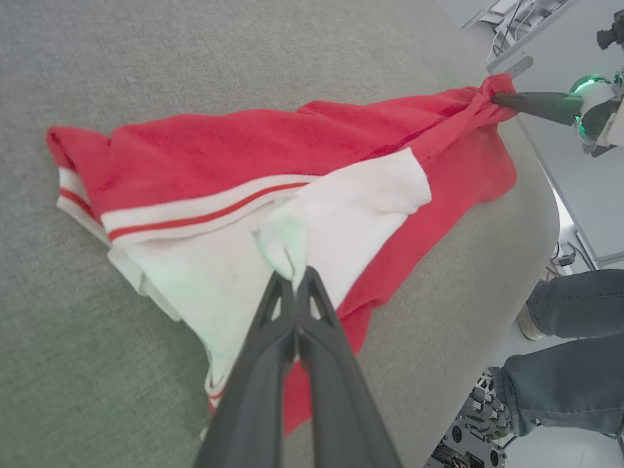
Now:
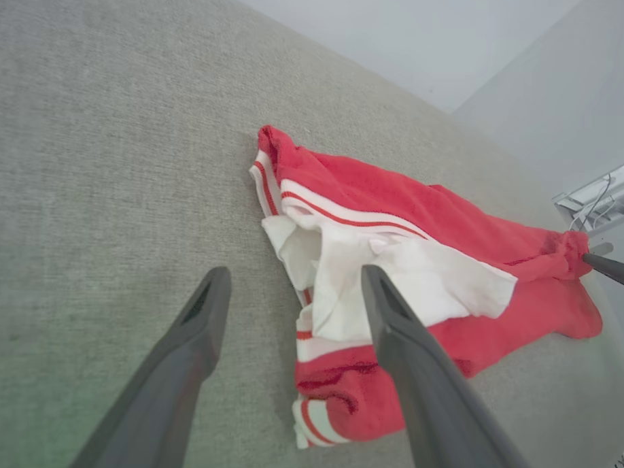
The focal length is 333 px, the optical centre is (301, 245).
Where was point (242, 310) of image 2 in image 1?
[117, 362]
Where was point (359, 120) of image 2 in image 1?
[206, 27]
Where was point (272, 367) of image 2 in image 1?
[173, 399]
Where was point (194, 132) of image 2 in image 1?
out of view
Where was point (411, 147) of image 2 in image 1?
[286, 40]
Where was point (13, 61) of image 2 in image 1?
out of view
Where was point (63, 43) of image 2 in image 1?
out of view
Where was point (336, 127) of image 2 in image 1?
[175, 55]
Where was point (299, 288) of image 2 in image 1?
[173, 312]
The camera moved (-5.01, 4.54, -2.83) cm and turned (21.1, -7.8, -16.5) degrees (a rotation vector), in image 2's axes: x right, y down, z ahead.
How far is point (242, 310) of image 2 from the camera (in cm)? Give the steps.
Match in image 1: (117, 362)
Lens distortion: small
With the camera's turn undone = (117, 362) rotated by (-21.1, 7.8, 16.5) degrees = (98, 446)
Shift in x = 98 - 242 = -144 px
Pixels from centre = 98 - 301 = -203 px
Depth = (focal length · move right - pixels from centre · move ahead) / shift = (333 · (-5.01) - (-203) · (-2.83)) / (-144) = (-1668.33 - 574.49) / (-144) = -2242.82 / (-144) = 15.6 cm
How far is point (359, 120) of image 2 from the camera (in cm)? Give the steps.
Match in image 1: (206, 27)
Lens distortion: small
With the camera's turn undone = (206, 27) rotated by (-21.1, 7.8, 16.5) degrees = (302, 166)
Shift in x = 302 - 359 = -57 px
Pixels from centre = 302 - 301 = 1 px
Depth = (focal length · move right - pixels from centre · move ahead) / shift = (333 · (-5.01) - 1 · (-2.83)) / (-57) = (-1668.33 - (-2.83)) / (-57) = -1665.5 / (-57) = 29.2 cm
